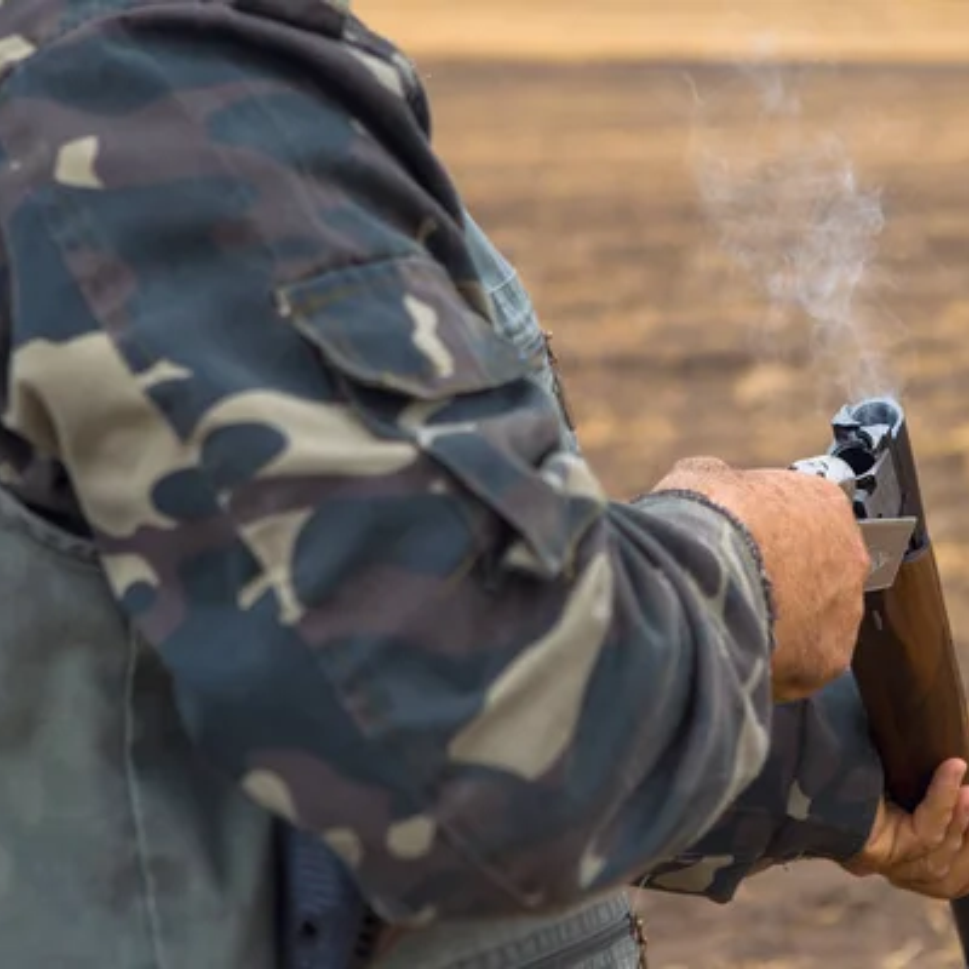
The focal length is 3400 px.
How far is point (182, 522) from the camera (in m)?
1.605
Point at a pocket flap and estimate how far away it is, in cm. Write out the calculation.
Location: (400, 330)
Endpoints: (282, 289), (524, 371)
Apparent span = √((524 − 282)² + (371 − 289)²) = 256 px
Real span ≈ 12.1 cm
Distance from the camera = focal length × real span ÷ apparent span = 3400 × 12.1 ÷ 256 = 160.7 cm
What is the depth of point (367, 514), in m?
1.587
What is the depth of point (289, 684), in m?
1.600
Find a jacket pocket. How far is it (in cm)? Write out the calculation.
Location: (451, 396)
Endpoints: (335, 272), (580, 536)
Apparent span = √((580 − 335)² + (536 − 272)²) = 360 px
Real span ≈ 17.1 cm
Distance from the camera = focal length × real span ÷ apparent span = 3400 × 17.1 ÷ 360 = 161.5 cm
